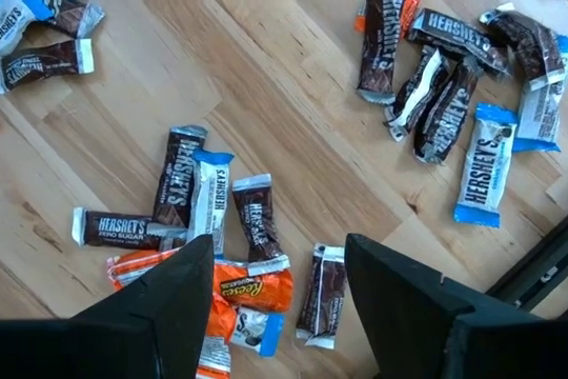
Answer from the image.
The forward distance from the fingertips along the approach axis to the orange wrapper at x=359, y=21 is 20.8 cm.
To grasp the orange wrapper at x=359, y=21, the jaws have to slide right.
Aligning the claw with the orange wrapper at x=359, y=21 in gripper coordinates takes 7.5 cm right and 8.7 cm up.
